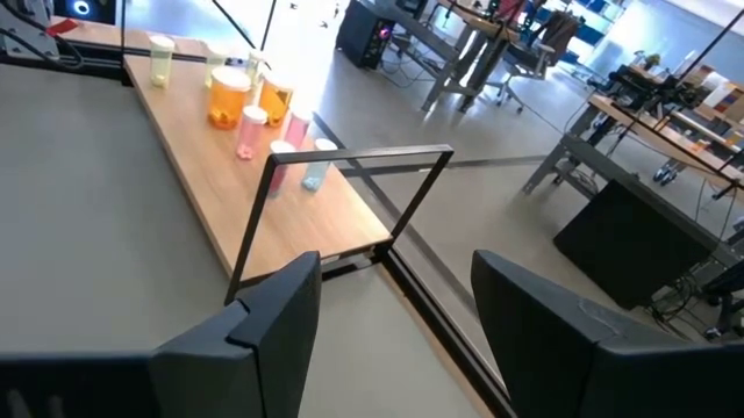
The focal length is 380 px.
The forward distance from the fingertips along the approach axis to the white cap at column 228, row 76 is 38.1 cm.
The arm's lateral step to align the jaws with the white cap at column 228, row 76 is 18.1 cm left.
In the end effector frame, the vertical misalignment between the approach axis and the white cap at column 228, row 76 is 4.4 cm up.
